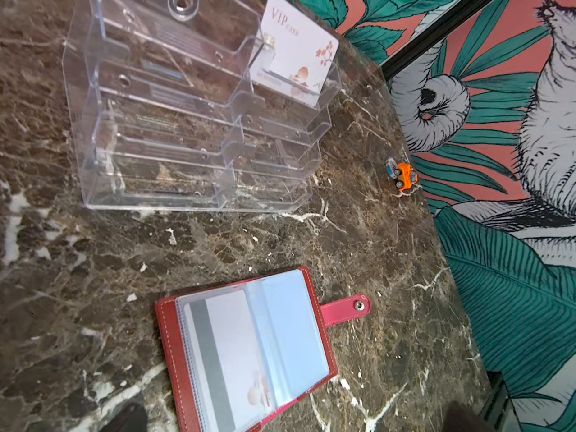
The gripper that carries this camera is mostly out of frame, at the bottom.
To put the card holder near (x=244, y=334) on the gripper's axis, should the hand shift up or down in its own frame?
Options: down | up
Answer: down
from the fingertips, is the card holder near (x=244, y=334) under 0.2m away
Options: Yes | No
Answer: Yes
